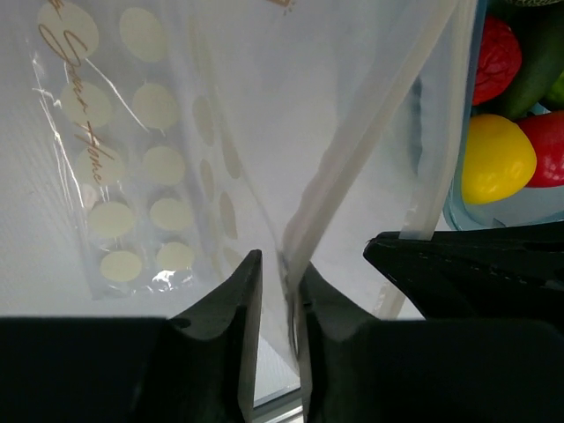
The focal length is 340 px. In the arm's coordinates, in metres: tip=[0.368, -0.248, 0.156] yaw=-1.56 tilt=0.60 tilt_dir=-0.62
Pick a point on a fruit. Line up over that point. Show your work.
Fruit: pixel (500, 160)
Going straight down, the gripper lands at: (213, 174)
Gap right in the picture ≈ 0.223 m
Gap up in the picture ≈ 0.012 m
Picture right, in the arm's axes = (cos(yaw), sin(yaw)) = (cos(-1.56), sin(-1.56)) = (0.011, -1.000)
Picture up, in the arm's axes = (-sin(yaw), cos(yaw)) = (1.000, 0.011)
Move = gap right × picture right + gap up × picture up = 0.223 × (0.011, -1.000) + 0.012 × (1.000, 0.011) = (0.014, -0.223) m
New position = tip + move = (0.368, -0.248) + (0.014, -0.223) = (0.382, -0.471) m
Distance to move = √(0.014² + (-0.223)²) = 0.223 m
Lined up already (within 0.02 m)? 0.223 ≥ 0.02, so no
